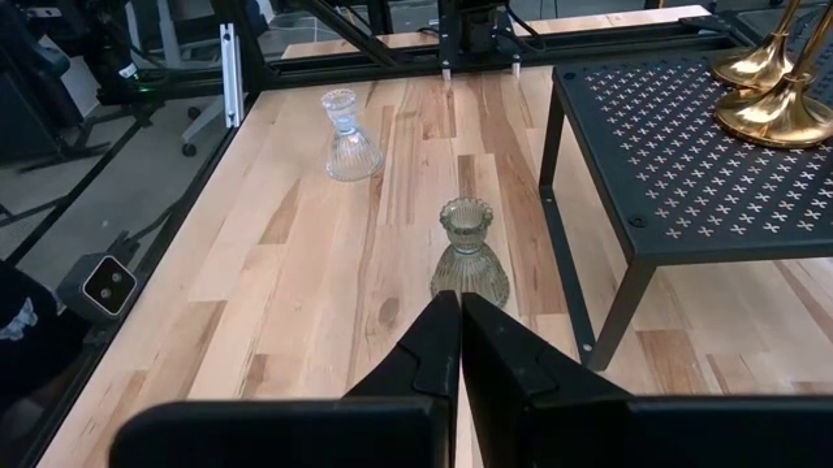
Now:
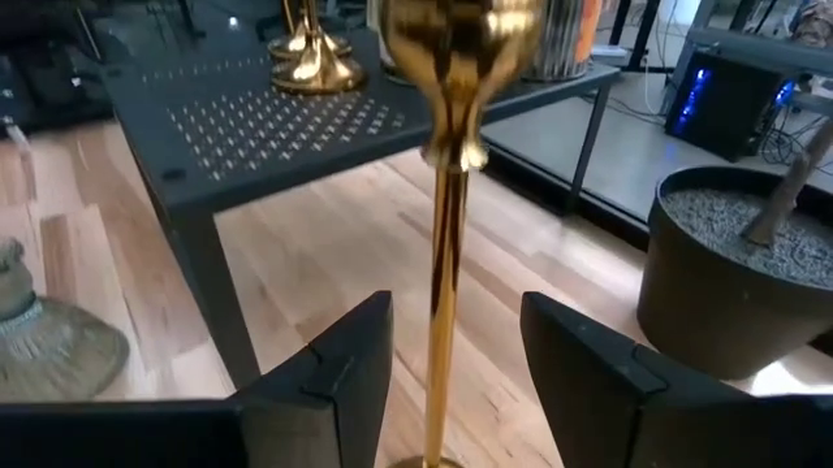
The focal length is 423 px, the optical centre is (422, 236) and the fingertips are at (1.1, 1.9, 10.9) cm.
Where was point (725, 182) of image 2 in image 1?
out of view
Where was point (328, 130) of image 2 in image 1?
[783, 205]
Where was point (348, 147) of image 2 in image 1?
[809, 236]
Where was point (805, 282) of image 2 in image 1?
out of view
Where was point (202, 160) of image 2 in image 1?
[658, 209]
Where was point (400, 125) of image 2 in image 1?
out of view
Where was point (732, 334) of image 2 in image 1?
out of view
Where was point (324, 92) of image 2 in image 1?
[775, 147]
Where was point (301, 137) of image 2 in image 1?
[752, 206]
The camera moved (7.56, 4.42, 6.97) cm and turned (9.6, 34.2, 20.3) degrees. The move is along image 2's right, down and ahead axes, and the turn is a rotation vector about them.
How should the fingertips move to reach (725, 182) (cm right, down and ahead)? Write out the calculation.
Match in image 1: out of view, so can't triangulate
Estimated depth: about 28.2 cm
Right of the camera: about 20.4 cm
Down from the camera: about -3.7 cm
From the fingertips = (right, down, depth) - fingertips = (20.4, -3.7, 28.2) - (1.1, 1.9, 10.9) = (19.3, -5.6, 17.3) cm
Between the fingers? no
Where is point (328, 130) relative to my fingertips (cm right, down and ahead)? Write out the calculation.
Match in image 1: (783, 205)
Lens distortion: small
With the camera's turn undone = (783, 205) rotated by (-9.6, -34.2, -20.3) degrees = (458, 220)
Parallax in x = 458 - 328 = 130 px
Pixels from centre = 458 - 422 = 36 px
Depth = (focal length * move right - pixels from centre * move ahead) / parallax = (423 * 7.56 - 36 * 6.97) / 130 = (3197.88 - 250.92) / 130 = 2946.96 / 130 = 22.7 cm
Right of the camera = (x - centre x) * depth / focal length = (328 - 422) * 22.7 / 423 = -5.0 cm
Down from the camera = (y - centre y) * depth / focal length = (130 - 236) * 22.7 / 423 = -5.7 cm
From the fingertips = (right, down, depth) - fingertips = (-5.0, -5.7, 22.7) - (1.1, 1.9, 10.9) = (-6.1, -7.6, 11.8) cm
Between the fingers? no
